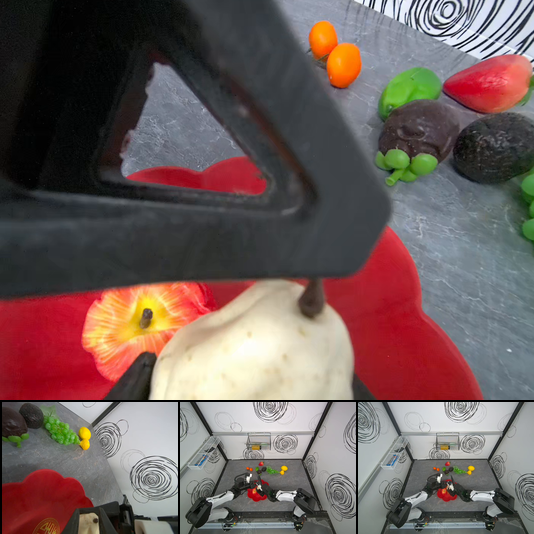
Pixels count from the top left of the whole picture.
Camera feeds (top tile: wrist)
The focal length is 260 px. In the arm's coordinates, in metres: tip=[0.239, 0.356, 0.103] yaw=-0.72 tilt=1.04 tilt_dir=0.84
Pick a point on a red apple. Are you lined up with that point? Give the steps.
Red apple: pixel (139, 322)
Where the gripper would land if lowered straight down: (232, 363)
Offset right in the image ~ -0.044 m
Offset up in the image ~ 0.018 m
Image right, in the arm's axes = (cos(yaw), sin(yaw)) = (cos(-0.72), sin(-0.72)) = (0.752, -0.659)
Image up, in the arm's axes = (-sin(yaw), cos(yaw)) = (0.659, 0.752)
Move = offset right * image right + offset up * image up = -0.044 * (0.752, -0.659) + 0.018 * (0.659, 0.752) = (-0.021, 0.043) m
New position = tip + move = (0.239, 0.356) + (-0.021, 0.043) = (0.218, 0.399) m
Distance to move = sqrt((-0.021)**2 + 0.043**2) = 0.048 m
Lined up (within 0.02 m)? 0.048 >= 0.02, so no
